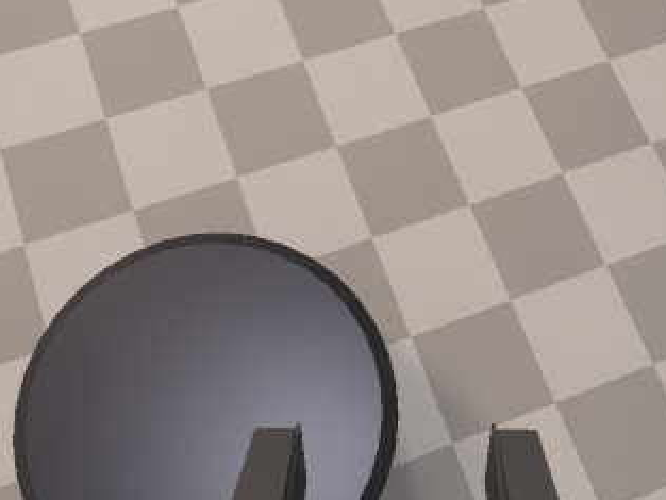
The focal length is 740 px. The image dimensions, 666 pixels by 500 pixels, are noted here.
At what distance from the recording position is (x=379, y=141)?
22.3cm

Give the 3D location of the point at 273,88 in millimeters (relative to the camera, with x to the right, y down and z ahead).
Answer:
(-18, -49, 228)

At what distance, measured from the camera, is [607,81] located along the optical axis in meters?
0.229

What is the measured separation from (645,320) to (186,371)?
128 mm

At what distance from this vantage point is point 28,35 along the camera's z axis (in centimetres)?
23.4

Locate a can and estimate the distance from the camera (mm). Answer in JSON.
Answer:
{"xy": [186, 411], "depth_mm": 165}

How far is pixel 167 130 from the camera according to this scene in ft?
0.736

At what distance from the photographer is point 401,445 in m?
0.196

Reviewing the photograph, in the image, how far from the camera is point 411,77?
0.753 feet

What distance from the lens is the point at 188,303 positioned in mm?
172

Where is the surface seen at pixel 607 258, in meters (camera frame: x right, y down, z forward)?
(0.080, 0.003, 0.211)

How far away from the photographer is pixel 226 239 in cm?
17.9
